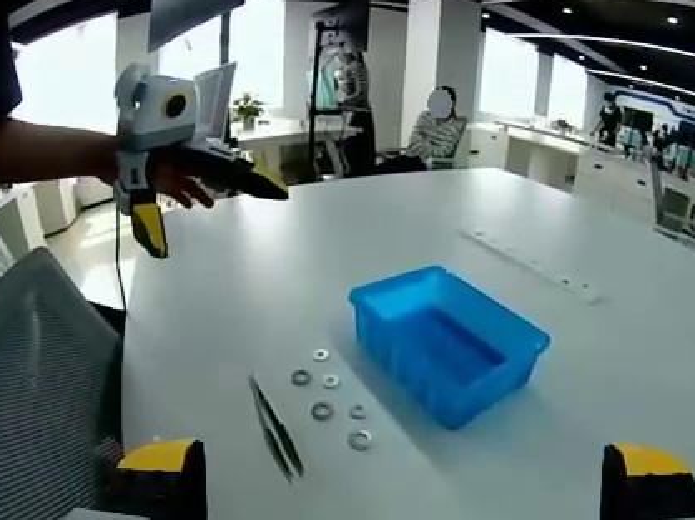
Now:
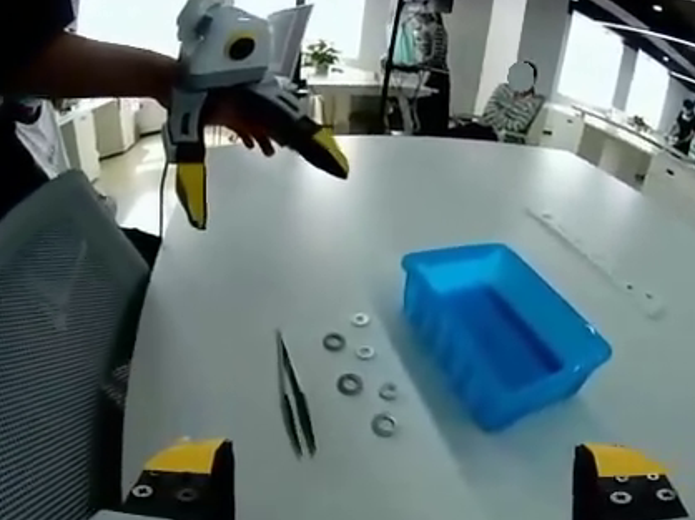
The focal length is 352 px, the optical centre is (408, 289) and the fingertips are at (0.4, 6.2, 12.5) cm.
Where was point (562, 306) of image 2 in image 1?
[502, 311]
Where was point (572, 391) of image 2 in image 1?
[522, 381]
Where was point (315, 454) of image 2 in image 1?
[304, 475]
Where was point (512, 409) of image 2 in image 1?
[471, 407]
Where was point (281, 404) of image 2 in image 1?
[266, 438]
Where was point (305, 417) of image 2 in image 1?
[289, 445]
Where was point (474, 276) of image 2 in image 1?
[418, 300]
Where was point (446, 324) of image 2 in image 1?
[398, 346]
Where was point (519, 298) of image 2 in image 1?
[462, 312]
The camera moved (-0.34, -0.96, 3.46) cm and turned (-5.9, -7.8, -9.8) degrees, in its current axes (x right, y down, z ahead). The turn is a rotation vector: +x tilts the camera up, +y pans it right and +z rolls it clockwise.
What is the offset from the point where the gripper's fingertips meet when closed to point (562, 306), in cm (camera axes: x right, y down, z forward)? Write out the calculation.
Match in image 1: (502, 311)
Lens distortion: too large to triangulate
Depth by eye ≈ 29.0 cm
Right of the camera ≈ 13.6 cm
Down from the camera ≈ 1.5 cm
From the fingertips = (right, down, depth) − fingertips = (13.6, 1.5, 29.0) − (0.4, 6.2, 12.5) = (13.2, -4.7, 16.5) cm
Between the fingers? no
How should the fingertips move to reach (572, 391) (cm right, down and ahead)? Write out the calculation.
Match in image 1: (522, 381)
Lens distortion: too large to triangulate
Depth by eye ≈ 26.0 cm
Right of the camera ≈ 13.6 cm
Down from the camera ≈ 8.4 cm
From the fingertips = (right, down, depth) − fingertips = (13.6, 8.4, 26.0) − (0.4, 6.2, 12.5) = (13.2, 2.2, 13.5) cm
Between the fingers? no
